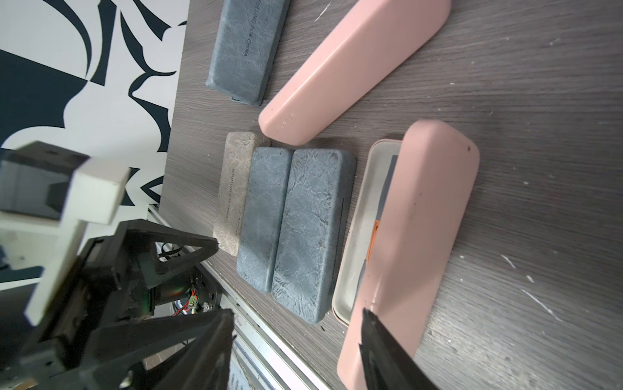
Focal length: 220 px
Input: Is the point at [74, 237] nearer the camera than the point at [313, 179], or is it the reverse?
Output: Should be the point at [74, 237].
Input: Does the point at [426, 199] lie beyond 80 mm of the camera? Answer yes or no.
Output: yes
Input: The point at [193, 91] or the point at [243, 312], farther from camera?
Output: The point at [193, 91] is the farther one.
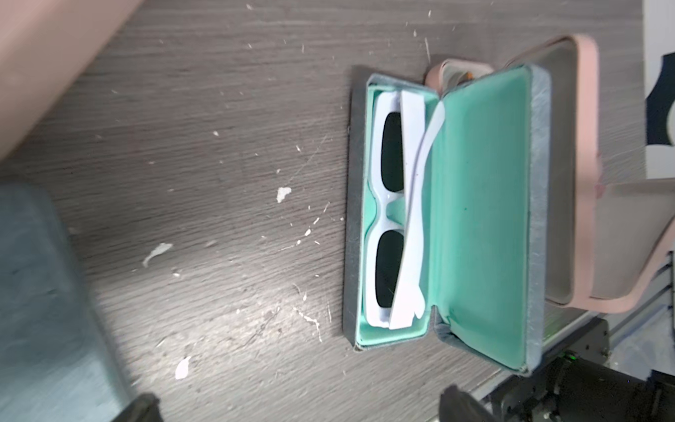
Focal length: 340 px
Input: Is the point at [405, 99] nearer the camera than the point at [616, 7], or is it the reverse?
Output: Should be the point at [405, 99].
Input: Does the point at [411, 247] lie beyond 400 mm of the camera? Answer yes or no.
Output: no
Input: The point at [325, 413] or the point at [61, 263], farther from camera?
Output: The point at [325, 413] is the farther one.
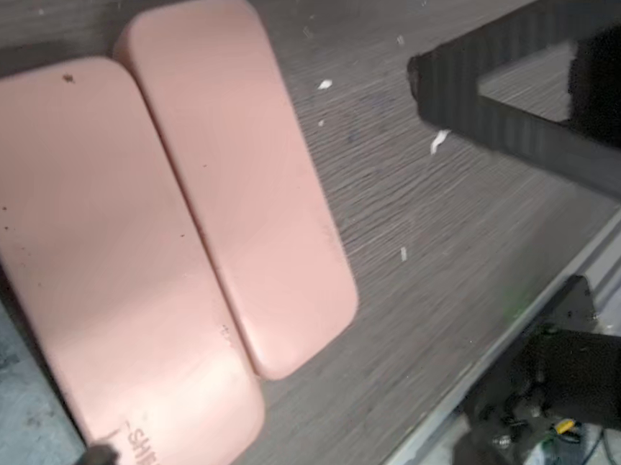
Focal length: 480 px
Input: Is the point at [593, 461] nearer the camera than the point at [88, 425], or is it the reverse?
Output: Should be the point at [88, 425].
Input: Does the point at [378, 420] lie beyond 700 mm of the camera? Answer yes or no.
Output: no
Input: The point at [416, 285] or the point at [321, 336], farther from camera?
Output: The point at [416, 285] is the farther one.
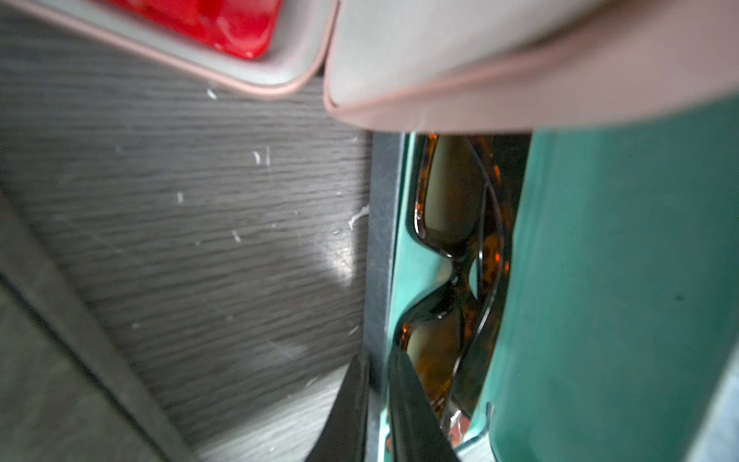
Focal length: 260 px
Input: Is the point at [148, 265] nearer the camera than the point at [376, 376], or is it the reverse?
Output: Should be the point at [148, 265].
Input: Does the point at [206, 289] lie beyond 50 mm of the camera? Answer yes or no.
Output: yes
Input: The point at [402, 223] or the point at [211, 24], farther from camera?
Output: The point at [402, 223] is the farther one.
